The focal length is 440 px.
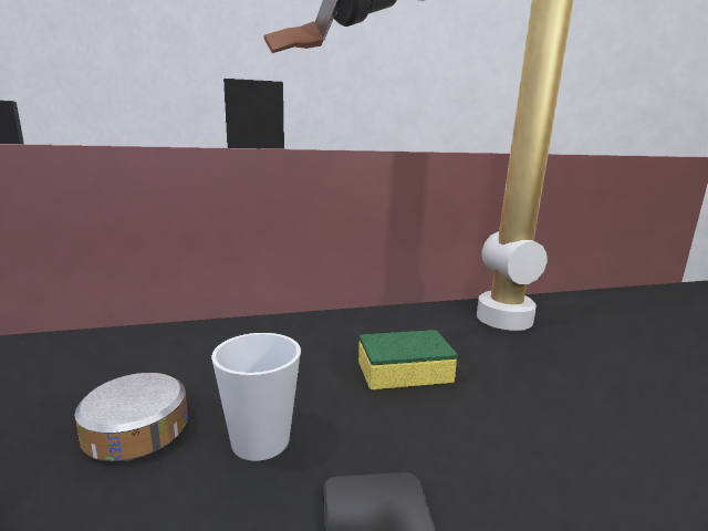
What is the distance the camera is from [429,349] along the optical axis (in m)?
0.473

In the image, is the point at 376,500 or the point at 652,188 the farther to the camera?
the point at 652,188

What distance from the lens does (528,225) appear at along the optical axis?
1.882 feet

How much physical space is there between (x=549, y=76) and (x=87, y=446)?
0.604m

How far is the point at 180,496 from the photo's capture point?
0.319m

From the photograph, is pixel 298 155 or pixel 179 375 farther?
pixel 298 155

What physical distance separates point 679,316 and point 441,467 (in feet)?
1.780

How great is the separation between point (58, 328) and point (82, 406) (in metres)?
0.446

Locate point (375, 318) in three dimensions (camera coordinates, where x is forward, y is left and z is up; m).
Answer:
(0.635, -0.031, -0.077)

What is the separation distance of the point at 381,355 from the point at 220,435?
171mm

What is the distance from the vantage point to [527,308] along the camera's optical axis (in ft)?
1.960

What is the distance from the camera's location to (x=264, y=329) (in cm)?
58.9

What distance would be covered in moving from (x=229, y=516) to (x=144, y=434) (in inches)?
3.90

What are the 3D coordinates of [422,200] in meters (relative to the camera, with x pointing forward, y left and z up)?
(0.823, -0.128, 0.122)

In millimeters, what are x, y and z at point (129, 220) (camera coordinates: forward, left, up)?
(701, 360, 72)

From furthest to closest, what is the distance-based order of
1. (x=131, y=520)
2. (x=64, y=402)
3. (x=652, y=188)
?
(x=652, y=188), (x=64, y=402), (x=131, y=520)

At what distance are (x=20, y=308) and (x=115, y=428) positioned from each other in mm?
502

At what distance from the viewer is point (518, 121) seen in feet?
1.811

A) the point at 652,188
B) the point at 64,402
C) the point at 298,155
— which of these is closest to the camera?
the point at 64,402

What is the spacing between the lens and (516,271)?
578 mm

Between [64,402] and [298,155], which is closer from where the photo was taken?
[64,402]

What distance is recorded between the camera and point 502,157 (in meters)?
0.841

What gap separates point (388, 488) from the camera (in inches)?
12.62
